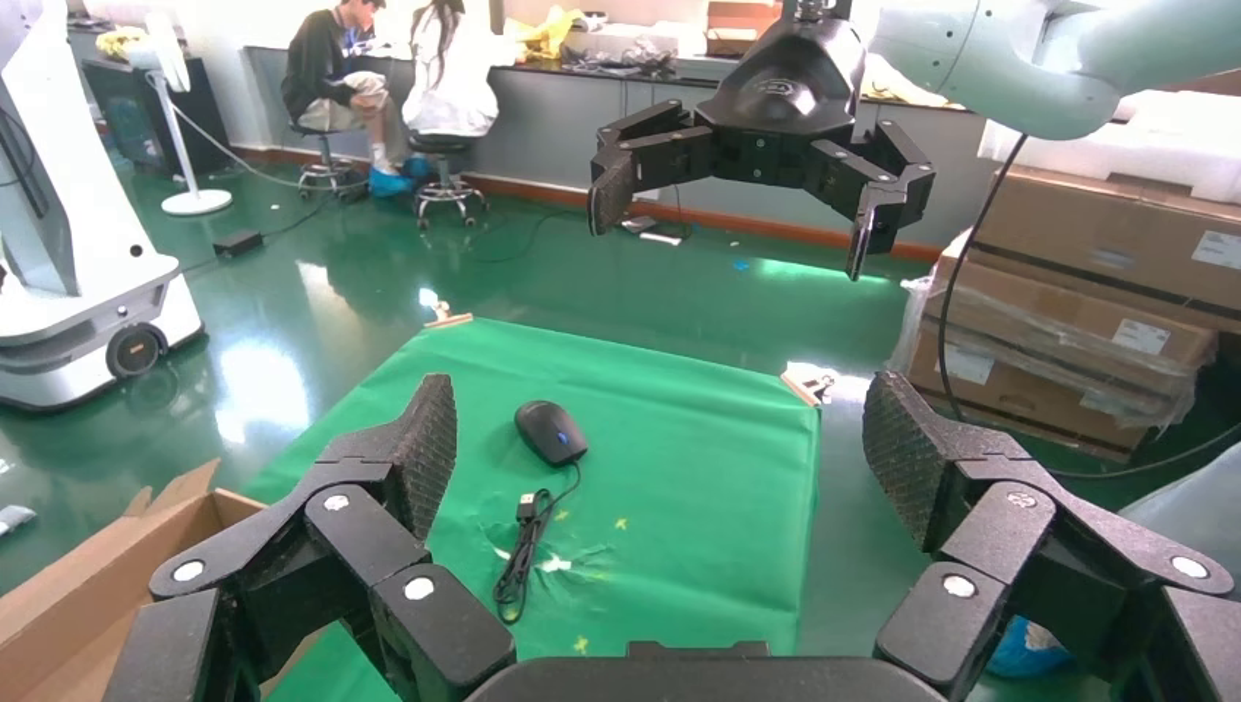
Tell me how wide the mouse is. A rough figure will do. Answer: 58mm
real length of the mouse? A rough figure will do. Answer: 87mm
